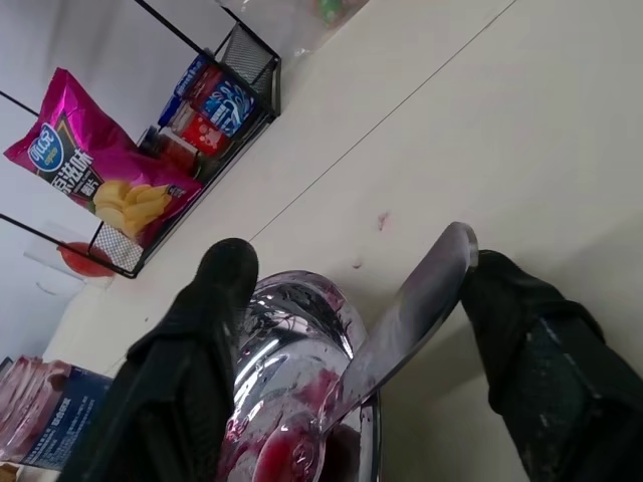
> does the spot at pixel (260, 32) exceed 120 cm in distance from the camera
no
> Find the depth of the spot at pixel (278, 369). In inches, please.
I'd estimate 6.4 in.
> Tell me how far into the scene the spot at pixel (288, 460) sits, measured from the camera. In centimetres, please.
Somewhere near 12.9 cm.
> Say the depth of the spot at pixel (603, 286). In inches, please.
I'd say 3.7 in.
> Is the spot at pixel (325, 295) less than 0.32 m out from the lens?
yes
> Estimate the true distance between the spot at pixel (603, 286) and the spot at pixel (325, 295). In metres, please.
Straight line: 0.078 m.
